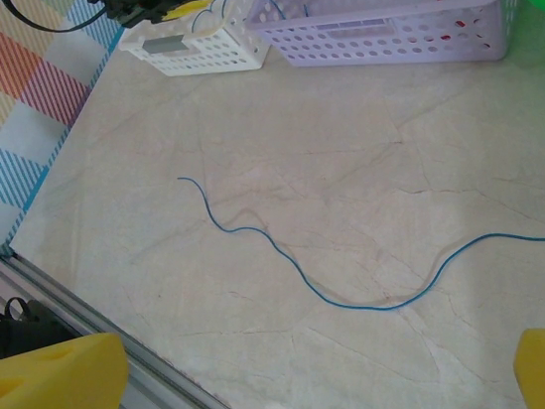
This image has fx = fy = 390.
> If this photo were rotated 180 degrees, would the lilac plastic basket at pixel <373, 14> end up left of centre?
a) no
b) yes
b
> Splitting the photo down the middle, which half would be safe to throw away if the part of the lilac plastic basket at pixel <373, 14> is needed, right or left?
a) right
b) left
b
